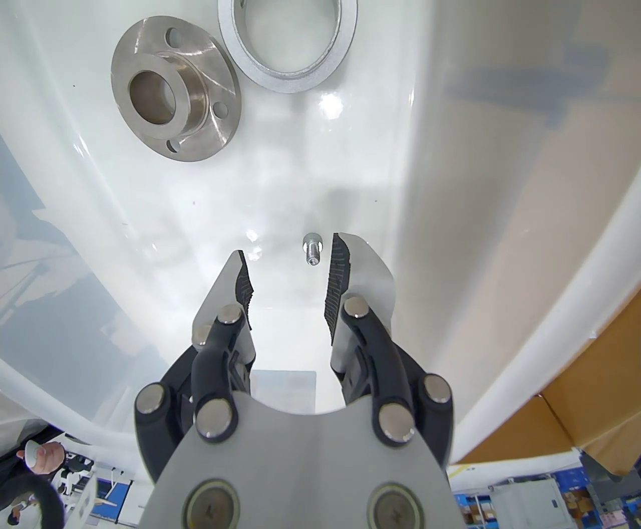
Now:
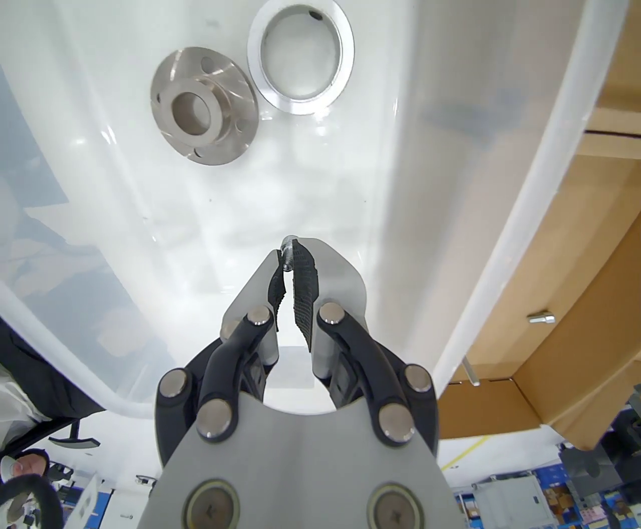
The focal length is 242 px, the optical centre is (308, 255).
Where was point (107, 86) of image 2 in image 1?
[69, 75]
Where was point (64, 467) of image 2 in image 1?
[85, 458]
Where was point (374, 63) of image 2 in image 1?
[385, 24]
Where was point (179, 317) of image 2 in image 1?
[170, 331]
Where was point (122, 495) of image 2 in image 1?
[140, 486]
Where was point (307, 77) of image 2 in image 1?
[300, 47]
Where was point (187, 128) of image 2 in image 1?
[152, 116]
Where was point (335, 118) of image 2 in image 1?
[337, 101]
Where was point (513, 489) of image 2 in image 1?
[531, 492]
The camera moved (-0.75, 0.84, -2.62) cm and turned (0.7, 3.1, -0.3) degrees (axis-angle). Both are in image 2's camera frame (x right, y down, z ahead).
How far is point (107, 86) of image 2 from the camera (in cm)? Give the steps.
Match in image 1: (69, 75)
Lens distortion: too large to triangulate
Depth by eye ~ 12.5 cm
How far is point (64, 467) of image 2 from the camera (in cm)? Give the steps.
Match in image 1: (85, 458)
Lens distortion: too large to triangulate
Depth by eye ~ 377.7 cm
